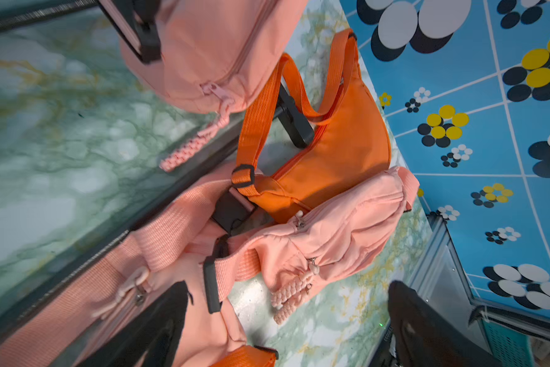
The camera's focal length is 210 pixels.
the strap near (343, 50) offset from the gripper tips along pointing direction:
355 millimetres
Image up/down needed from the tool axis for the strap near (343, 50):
up
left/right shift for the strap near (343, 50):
right 104 millimetres
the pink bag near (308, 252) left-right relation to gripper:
right
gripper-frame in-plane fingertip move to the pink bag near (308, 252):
right 29 millimetres, down 98 millimetres
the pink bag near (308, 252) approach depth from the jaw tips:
117 millimetres
